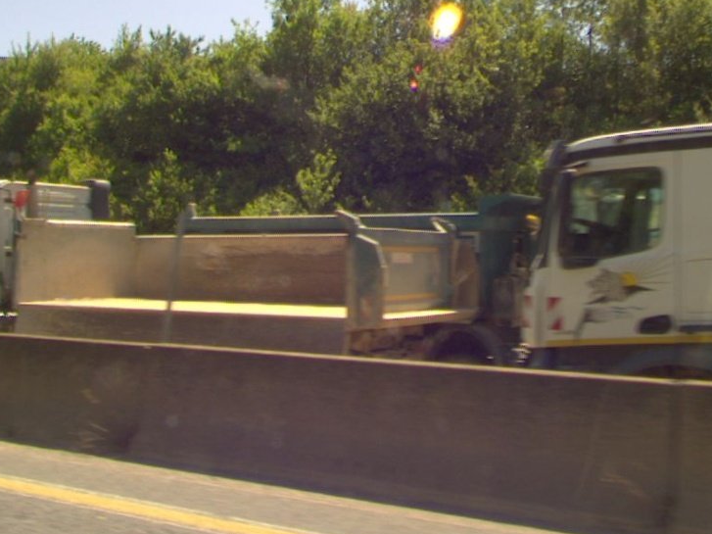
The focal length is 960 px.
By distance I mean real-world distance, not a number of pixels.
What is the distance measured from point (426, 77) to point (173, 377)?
28813 mm

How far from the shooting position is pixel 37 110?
175 feet

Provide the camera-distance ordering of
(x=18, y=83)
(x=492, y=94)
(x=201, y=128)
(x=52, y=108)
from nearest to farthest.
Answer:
(x=492, y=94) < (x=201, y=128) < (x=52, y=108) < (x=18, y=83)

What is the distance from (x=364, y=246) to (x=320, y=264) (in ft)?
11.2

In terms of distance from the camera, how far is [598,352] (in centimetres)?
839

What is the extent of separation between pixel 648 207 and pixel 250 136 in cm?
3339

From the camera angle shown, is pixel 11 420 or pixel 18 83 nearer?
pixel 11 420

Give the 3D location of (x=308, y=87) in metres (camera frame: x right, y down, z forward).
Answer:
(-2.09, -7.68, 42.65)

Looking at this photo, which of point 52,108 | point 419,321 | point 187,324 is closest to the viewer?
point 419,321

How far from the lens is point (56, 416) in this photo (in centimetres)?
782

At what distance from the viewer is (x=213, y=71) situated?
4490 centimetres

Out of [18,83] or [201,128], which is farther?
[18,83]

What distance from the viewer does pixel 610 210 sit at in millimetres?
8092

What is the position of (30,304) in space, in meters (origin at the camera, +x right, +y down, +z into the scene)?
(-4.76, 0.52, 14.11)

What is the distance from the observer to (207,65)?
1827 inches

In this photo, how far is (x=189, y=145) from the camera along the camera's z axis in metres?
42.8

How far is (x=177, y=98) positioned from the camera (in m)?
42.3

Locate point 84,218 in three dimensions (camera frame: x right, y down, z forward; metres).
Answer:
(-4.55, -0.77, 16.10)

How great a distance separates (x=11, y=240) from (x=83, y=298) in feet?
4.57

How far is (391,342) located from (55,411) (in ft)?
18.1

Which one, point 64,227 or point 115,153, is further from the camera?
point 115,153

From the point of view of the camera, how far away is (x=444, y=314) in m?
12.2

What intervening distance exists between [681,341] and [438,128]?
88.9 ft
